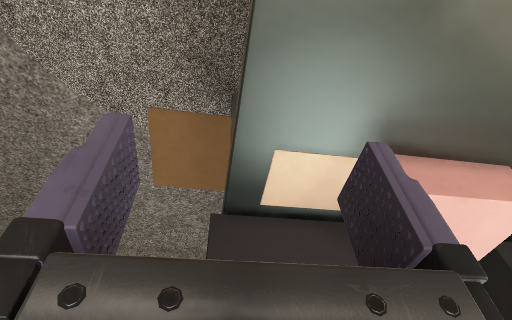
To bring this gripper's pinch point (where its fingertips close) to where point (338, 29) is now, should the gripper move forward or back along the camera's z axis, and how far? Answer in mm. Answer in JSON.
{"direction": "forward", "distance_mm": 343}

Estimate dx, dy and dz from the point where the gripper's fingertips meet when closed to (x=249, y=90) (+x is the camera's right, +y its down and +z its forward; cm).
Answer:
(-0.9, -12.7, 40.7)

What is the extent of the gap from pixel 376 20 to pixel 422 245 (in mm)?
473

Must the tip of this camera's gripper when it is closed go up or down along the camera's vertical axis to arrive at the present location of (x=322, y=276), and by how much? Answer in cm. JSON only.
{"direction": "down", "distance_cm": 2.5}

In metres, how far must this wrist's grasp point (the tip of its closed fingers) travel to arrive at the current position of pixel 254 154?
0.509

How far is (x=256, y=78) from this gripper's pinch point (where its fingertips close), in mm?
418

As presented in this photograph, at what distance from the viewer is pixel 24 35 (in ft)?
3.947

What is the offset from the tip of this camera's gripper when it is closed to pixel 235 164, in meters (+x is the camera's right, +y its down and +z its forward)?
(-0.042, 0.009, 0.525)

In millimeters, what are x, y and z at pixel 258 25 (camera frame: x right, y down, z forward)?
(4, -210, 465)

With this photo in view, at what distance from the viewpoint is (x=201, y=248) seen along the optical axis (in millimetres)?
2284

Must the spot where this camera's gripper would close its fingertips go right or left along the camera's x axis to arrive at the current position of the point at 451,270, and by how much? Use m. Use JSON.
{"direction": "right", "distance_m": 0.056}

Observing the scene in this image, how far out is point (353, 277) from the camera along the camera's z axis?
6.8 cm

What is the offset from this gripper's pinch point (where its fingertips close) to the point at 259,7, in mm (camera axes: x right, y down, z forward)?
(8, -231, 316)

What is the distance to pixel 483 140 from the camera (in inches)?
25.33

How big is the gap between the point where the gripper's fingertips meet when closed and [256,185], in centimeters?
57.6

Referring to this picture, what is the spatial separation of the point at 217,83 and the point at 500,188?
1.107m

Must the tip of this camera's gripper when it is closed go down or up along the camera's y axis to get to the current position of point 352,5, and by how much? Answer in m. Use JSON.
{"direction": "up", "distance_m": 0.236}

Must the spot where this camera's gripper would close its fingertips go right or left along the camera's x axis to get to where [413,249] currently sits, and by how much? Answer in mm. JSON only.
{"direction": "right", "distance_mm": 52}

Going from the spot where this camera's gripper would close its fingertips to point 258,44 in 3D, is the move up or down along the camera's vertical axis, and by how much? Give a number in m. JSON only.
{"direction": "up", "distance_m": 0.189}

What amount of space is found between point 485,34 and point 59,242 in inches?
25.16
